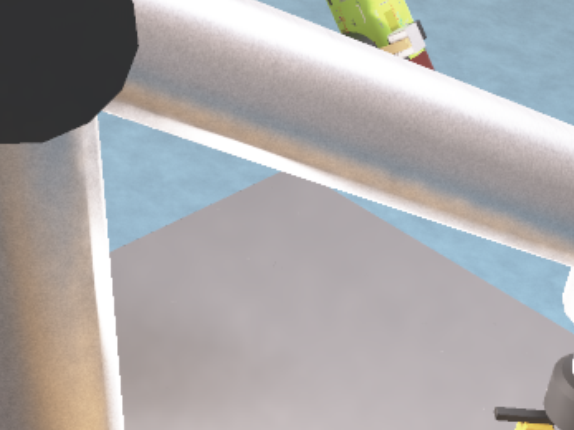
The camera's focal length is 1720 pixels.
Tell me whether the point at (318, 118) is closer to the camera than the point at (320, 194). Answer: yes
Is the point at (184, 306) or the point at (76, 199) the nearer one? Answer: the point at (76, 199)
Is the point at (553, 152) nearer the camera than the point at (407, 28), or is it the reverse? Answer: the point at (553, 152)
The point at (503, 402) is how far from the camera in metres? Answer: approx. 1.64 m
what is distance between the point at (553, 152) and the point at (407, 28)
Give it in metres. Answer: approx. 0.45 m
